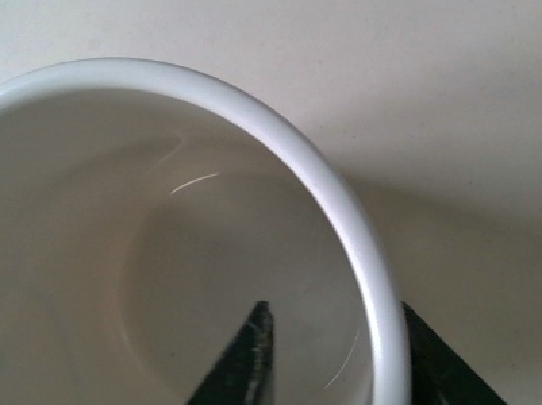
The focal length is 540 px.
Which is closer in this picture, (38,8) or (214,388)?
(214,388)

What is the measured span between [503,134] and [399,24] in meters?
0.04

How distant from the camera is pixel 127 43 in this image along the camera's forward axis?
0.18 metres

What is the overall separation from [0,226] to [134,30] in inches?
3.67

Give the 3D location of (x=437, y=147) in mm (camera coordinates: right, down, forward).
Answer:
(49, -16, 158)

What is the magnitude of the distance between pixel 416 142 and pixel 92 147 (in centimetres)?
9.3

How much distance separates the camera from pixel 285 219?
16.5 cm

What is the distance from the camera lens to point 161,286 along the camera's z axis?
17.0 cm

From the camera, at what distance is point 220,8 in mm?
175

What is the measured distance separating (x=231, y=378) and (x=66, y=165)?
0.06m

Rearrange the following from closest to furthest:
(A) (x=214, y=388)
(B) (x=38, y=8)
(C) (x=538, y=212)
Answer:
(A) (x=214, y=388)
(C) (x=538, y=212)
(B) (x=38, y=8)

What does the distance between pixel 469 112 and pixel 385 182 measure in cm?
3.2

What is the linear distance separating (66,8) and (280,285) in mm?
121

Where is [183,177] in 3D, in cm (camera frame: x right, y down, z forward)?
(-2.7, -0.8, 16.7)

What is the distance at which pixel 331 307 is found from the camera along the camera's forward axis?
0.16 metres

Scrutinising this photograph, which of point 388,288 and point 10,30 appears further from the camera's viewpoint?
point 10,30

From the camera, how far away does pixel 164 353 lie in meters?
0.17

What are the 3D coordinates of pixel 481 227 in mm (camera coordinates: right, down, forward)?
(61, 7, 154)

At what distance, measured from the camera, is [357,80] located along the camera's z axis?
164mm

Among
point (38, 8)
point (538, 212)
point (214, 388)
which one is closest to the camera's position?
point (214, 388)

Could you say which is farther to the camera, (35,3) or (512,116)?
(35,3)

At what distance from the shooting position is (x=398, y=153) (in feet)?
0.53

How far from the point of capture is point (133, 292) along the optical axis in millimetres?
170
